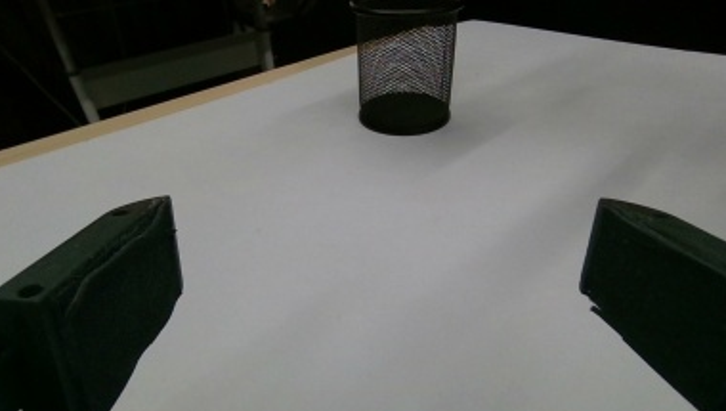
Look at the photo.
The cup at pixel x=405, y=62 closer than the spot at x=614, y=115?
Yep
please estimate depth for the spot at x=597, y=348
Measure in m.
0.19 meters
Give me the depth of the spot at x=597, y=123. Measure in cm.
37 centimeters
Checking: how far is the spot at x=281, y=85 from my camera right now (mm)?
479 millimeters
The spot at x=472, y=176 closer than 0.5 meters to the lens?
Yep
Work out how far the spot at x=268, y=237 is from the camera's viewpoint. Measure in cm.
26 centimeters
